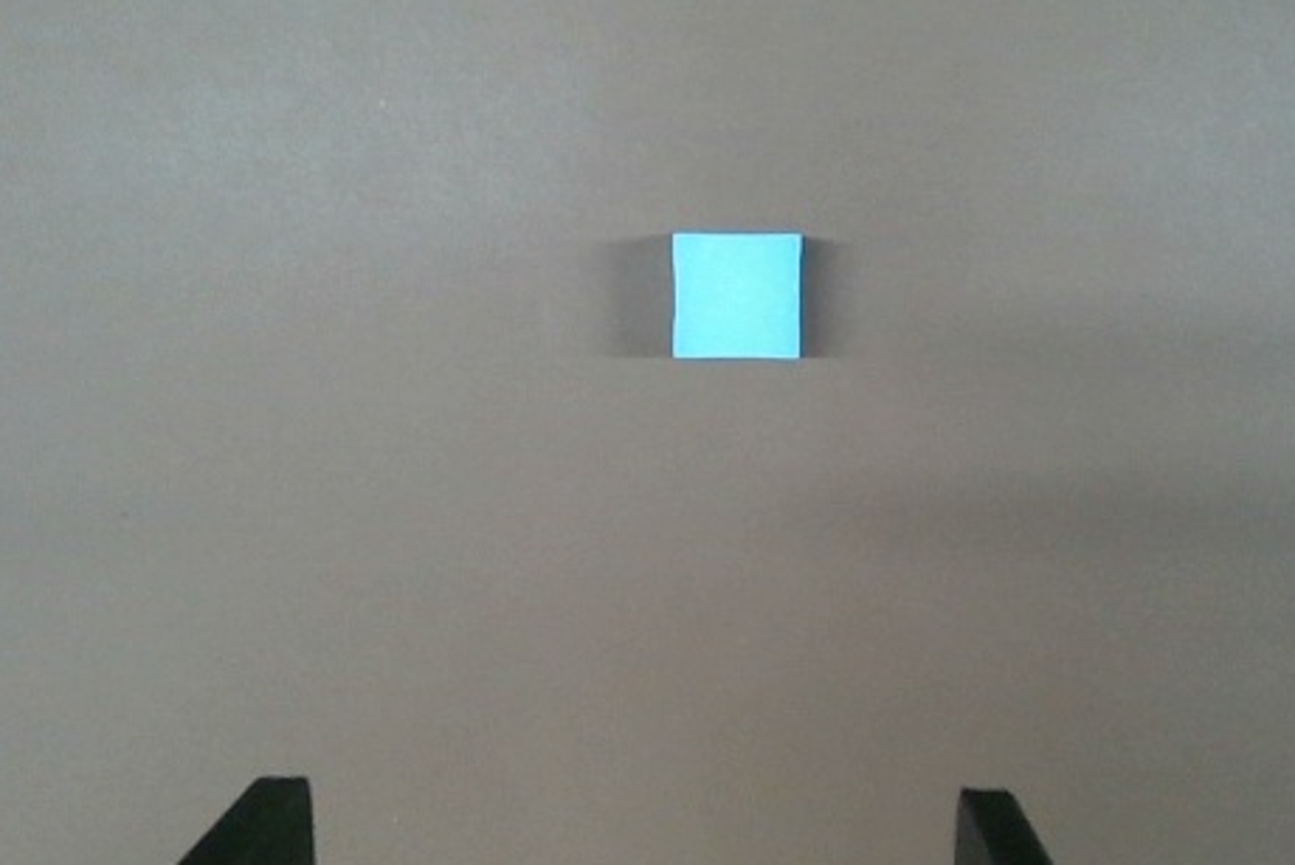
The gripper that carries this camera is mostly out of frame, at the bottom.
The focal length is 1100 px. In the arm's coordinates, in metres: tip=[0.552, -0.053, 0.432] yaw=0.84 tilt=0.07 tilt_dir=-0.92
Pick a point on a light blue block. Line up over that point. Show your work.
Light blue block: pixel (736, 277)
Spot straight below the gripper: (695, 430)
Gap right in the picture ≈ 0.021 m
Gap up in the picture ≈ 0.082 m
Picture right, in the arm's axes = (cos(yaw), sin(yaw)) = (cos(0.84), sin(0.84)) = (0.667, 0.745)
Picture up, in the arm's axes = (-sin(yaw), cos(yaw)) = (-0.745, 0.667)
Move = gap right · picture right + gap up · picture up = 0.021 · (0.667, 0.745) + 0.082 · (-0.745, 0.667) = (-0.047, 0.070) m
Goal = tip + move = (0.552, -0.053) + (-0.047, 0.070) = (0.505, 0.017) m
Distance to move = √((-0.047)² + 0.070²) = 0.084 m
Already lined up (within 0.02 m)? 0.084 ≥ 0.02, so no
